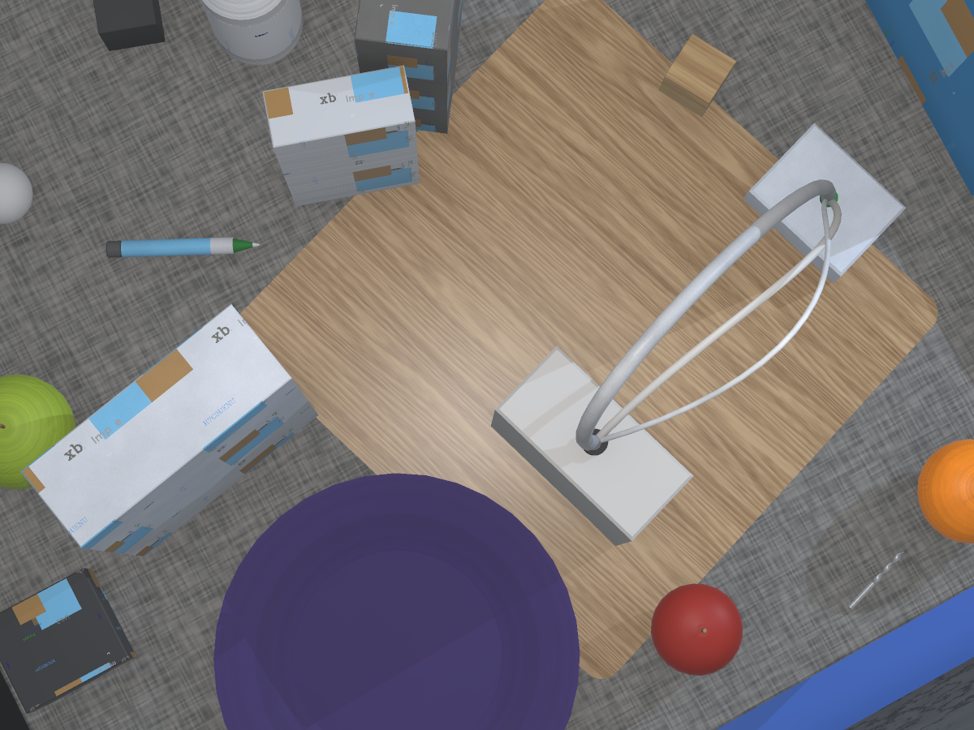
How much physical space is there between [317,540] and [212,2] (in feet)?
1.25

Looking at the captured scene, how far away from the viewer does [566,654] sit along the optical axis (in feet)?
4.08

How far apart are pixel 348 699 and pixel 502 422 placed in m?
0.23

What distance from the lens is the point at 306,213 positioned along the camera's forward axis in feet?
4.25

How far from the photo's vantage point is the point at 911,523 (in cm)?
127.7

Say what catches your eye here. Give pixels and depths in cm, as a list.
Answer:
- box (344, 135): 113.0 cm
- cube (696, 75): 127.7 cm

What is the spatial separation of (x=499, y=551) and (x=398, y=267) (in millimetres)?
220

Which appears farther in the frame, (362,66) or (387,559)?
(387,559)

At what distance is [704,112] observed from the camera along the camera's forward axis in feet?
4.29

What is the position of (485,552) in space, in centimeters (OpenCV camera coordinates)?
(-0.1, 13.4, 125.7)

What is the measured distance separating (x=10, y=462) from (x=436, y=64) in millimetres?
396

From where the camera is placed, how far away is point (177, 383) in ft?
3.47

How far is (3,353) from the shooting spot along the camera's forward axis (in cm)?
127.9

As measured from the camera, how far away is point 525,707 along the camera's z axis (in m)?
1.24

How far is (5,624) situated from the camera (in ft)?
4.01

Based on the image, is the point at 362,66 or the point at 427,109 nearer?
the point at 362,66

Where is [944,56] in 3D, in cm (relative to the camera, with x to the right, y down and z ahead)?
(32.0, -21.6, 123.7)

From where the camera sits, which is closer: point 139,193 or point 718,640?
point 718,640
